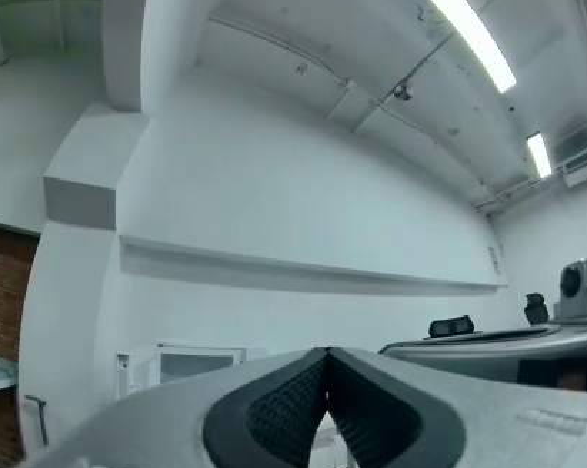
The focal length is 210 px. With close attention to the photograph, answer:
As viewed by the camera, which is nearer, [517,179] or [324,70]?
[324,70]

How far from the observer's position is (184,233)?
109.1cm

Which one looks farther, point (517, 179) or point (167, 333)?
point (517, 179)

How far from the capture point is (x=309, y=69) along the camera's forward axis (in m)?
1.69

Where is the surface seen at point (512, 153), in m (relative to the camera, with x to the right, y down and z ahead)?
(3.307, -1.340, 2.216)

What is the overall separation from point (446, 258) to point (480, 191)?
2.06m

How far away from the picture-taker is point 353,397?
77 mm

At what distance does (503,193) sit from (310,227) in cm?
401.7

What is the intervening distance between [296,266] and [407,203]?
4.984 feet

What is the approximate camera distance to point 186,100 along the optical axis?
4.663ft

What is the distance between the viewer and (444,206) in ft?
8.35

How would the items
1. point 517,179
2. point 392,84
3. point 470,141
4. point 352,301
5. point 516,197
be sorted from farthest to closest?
point 516,197, point 517,179, point 470,141, point 392,84, point 352,301

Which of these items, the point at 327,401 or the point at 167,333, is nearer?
the point at 327,401

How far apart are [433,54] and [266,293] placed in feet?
8.42

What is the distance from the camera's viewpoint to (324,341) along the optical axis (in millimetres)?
1314

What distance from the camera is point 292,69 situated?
1.71 m

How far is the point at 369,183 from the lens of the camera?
1920 mm

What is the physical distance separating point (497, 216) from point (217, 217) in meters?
5.13

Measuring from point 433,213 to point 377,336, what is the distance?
67.85 inches

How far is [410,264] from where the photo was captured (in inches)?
67.90

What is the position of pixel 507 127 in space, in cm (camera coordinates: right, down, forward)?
(281.0, -152.7, 189.3)

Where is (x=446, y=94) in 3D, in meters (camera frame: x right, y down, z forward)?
(1.616, -1.594, 1.789)

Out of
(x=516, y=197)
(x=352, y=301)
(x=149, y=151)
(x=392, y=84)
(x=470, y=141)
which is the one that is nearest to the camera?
(x=149, y=151)
